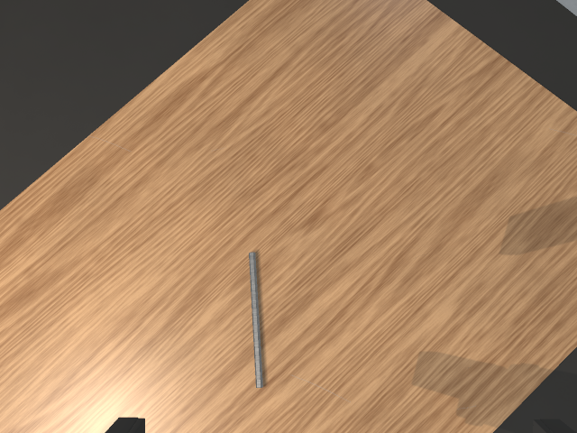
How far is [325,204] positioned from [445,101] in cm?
8.7

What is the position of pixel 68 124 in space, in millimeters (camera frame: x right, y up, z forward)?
(-133, 56, 298)

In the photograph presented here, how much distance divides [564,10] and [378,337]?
8.19 inches

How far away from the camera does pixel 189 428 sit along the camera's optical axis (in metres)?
0.24

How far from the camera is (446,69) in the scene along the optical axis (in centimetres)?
27.2

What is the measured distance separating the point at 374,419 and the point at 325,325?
0.05 meters

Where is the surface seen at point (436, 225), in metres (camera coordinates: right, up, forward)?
(0.075, -0.004, 0.248)

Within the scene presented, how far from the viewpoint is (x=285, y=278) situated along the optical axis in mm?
251

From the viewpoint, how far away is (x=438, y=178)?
10.02 inches

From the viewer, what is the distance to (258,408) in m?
0.23

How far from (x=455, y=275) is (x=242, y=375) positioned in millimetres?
115

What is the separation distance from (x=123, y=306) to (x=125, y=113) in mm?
114

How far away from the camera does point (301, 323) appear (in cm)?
24.3

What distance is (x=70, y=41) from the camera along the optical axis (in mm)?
315

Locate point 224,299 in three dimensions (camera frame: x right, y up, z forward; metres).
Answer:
(-0.033, -0.042, 0.252)

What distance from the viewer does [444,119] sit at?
0.26 metres

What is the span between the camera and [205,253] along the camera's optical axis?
0.26 m

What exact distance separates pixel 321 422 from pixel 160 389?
8.1cm
